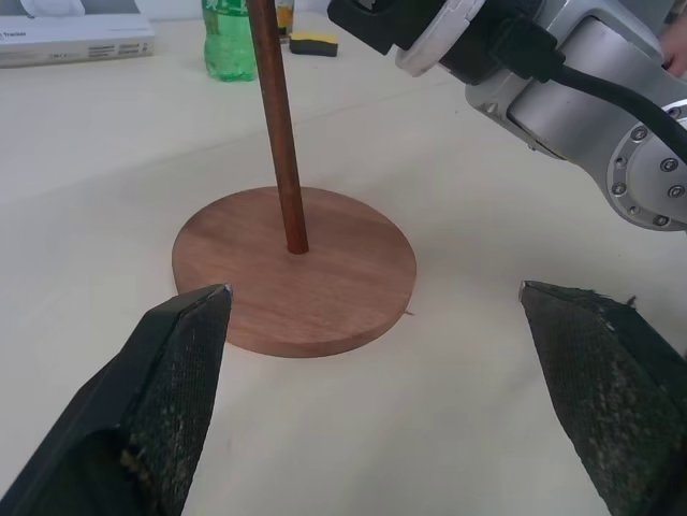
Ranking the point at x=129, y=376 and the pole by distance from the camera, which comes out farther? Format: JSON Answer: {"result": "pole"}
